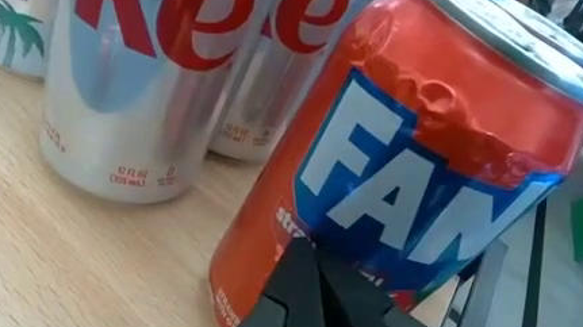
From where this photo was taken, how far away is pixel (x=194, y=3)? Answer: 0.123 meters.
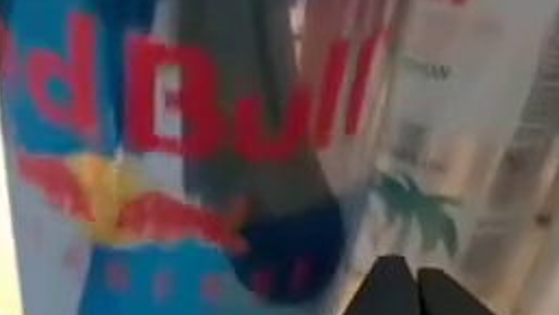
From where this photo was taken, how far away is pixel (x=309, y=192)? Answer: 0.101 meters.
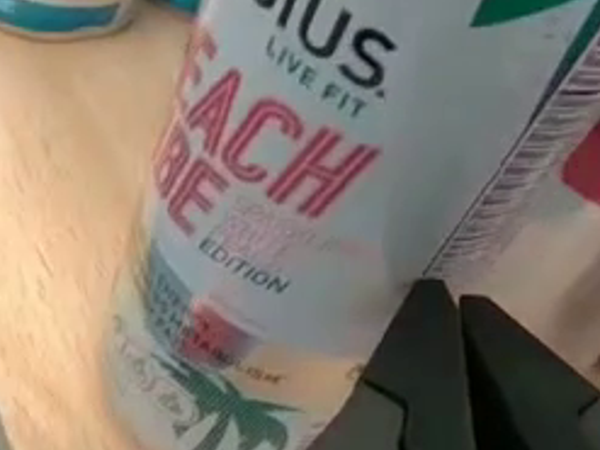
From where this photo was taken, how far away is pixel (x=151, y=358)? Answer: 0.131 meters.
